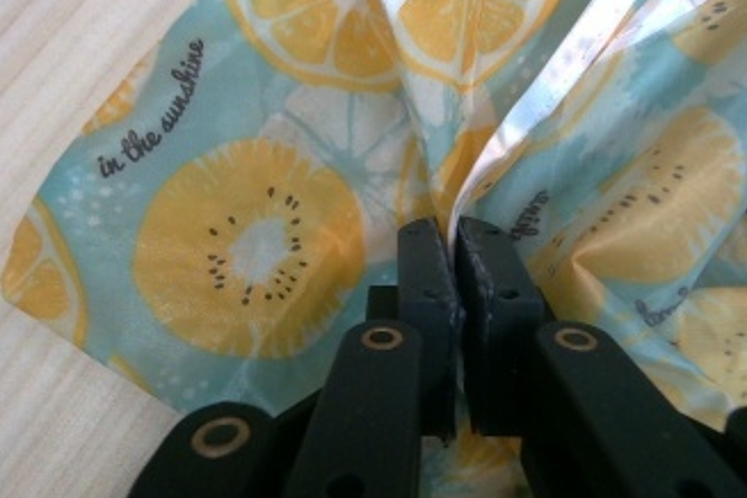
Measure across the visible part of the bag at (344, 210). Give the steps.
True span ≈ 15.4 cm
Endpoints: (28, 210), (745, 210)
Span in the image = 745 - 28 = 717 px
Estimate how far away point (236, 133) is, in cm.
9.7
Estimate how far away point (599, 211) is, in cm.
9.6
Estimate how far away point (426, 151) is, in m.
0.10
